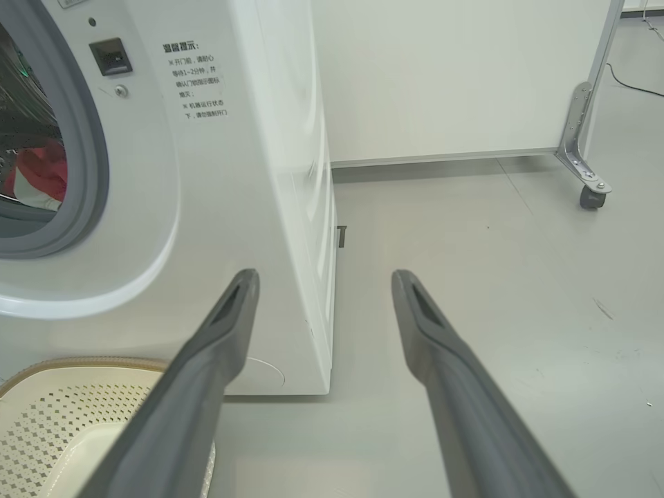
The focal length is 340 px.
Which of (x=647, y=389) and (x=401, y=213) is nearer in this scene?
(x=647, y=389)

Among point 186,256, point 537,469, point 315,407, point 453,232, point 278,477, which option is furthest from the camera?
point 453,232

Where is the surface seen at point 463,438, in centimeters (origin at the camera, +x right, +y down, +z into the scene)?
(2.3, 3.3, 6.1)

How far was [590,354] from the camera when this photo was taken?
494mm

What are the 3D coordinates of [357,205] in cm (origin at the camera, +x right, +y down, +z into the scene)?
(5.9, -10.8, 83.0)

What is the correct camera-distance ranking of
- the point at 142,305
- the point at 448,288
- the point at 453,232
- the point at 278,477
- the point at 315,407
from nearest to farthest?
the point at 142,305
the point at 278,477
the point at 315,407
the point at 448,288
the point at 453,232

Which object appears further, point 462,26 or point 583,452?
point 462,26

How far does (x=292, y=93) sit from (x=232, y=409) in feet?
1.344

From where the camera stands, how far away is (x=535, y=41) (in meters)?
0.658

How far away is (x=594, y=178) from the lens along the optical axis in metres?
0.729

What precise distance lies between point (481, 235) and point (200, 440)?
2.389 ft

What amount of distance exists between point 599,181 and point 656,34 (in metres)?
1.679

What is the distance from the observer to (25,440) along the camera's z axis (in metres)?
0.382

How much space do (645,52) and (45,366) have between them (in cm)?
224.9

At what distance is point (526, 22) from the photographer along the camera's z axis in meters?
0.636

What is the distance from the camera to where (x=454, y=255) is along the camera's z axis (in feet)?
2.203

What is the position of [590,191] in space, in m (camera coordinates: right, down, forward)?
(0.528, -0.119, 0.718)

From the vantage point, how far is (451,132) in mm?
793

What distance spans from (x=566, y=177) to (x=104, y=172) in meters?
0.954

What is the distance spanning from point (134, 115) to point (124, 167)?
0.045 metres

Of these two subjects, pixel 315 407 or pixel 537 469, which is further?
pixel 315 407

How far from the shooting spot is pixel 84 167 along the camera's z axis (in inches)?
9.57

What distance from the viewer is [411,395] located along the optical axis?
0.466 m
